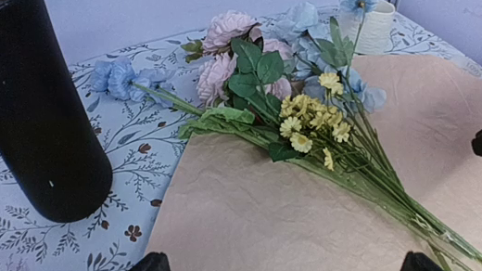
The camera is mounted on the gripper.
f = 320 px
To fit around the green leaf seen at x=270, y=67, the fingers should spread 31 millimetres.
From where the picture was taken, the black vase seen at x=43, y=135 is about 184 millimetres away.
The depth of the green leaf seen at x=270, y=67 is 361 millimetres.
